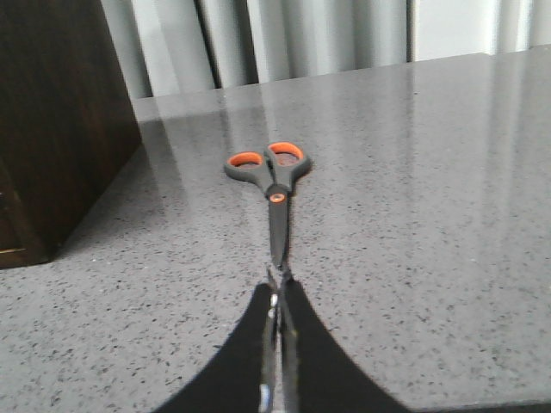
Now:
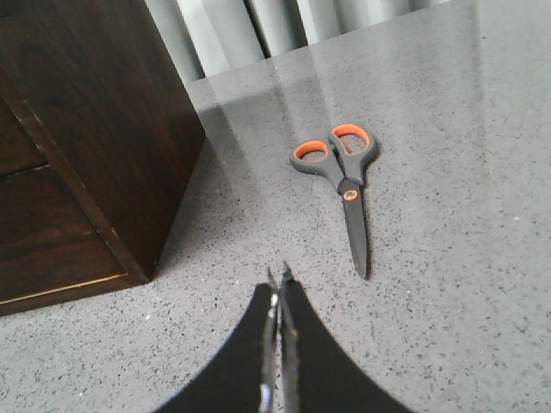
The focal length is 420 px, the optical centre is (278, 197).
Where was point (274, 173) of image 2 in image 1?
[205, 177]
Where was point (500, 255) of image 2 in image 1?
[410, 256]
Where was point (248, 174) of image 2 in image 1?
[179, 176]
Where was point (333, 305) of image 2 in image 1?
[243, 291]
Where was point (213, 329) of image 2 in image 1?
[109, 309]
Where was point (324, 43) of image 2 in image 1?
[273, 83]
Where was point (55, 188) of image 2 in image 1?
out of view
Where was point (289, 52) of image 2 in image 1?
[240, 86]
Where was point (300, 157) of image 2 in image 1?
[234, 164]
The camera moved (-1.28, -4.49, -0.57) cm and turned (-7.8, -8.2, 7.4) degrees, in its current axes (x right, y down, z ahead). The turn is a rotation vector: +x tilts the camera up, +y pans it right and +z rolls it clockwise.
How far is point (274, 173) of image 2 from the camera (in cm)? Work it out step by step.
Match in image 1: (205, 177)
Lens distortion: small
Without the rotation = (205, 177) rotated by (7.8, 8.2, -7.4) degrees = (259, 126)
Disparity in y = 126 - 173 = -47 px
Pixels from centre = 126 - 197 = -71 px
Depth = (focal length * move down - pixels from centre * move ahead) / disparity = (420 * (-4.49) - (-71) * (-0.57)) / (-47) = (-1885.8 - 40.47) / (-47) = -1926.27 / (-47) = 41.0 cm
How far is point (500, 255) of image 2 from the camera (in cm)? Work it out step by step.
Match in image 1: (410, 256)
Lens distortion: small
Without the rotation = (410, 256) rotated by (7.8, 8.2, -7.4) degrees = (482, 178)
Disparity in y = 178 - 255 = -77 px
Pixels from centre = 178 - 197 = -19 px
Depth = (focal length * move down - pixels from centre * move ahead) / disparity = (420 * (-4.49) - (-19) * (-0.57)) / (-77) = (-1885.8 - 10.83) / (-77) = -1896.63 / (-77) = 24.6 cm
